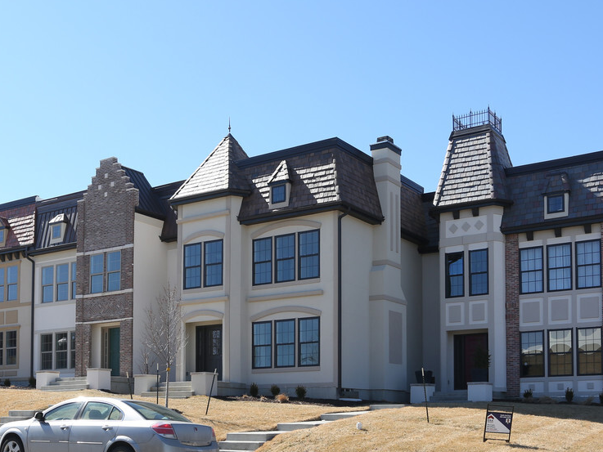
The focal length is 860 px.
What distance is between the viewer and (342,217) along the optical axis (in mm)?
29643

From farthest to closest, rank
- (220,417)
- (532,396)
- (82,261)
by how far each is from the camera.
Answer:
(82,261)
(532,396)
(220,417)

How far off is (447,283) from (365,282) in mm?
3097

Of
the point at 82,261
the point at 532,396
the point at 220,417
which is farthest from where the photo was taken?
the point at 82,261

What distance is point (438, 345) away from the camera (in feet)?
107

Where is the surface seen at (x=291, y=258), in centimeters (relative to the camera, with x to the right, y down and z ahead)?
(-35, 116, 3049)

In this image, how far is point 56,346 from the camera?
37.9m

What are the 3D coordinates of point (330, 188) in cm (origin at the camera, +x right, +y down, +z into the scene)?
(97, -127, 2953)

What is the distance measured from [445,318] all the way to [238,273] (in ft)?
25.0

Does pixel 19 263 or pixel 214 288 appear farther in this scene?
pixel 19 263

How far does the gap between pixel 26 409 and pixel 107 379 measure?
23.0 feet

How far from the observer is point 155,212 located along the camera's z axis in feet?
113

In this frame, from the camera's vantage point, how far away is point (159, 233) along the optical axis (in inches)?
1360

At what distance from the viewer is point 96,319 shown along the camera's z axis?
3437 centimetres

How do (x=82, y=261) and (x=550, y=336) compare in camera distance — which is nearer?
(x=550, y=336)

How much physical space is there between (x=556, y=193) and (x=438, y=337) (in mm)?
7038

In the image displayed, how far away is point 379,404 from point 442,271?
5646 millimetres

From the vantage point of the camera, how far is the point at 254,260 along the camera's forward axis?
31.4m

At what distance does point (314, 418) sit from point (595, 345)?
10868 millimetres

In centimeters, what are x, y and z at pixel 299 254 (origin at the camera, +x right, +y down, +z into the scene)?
(-9, 101, 3026)

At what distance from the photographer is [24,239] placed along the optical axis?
39606mm

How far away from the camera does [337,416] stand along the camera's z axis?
23.1 meters

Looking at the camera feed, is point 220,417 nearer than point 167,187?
Yes
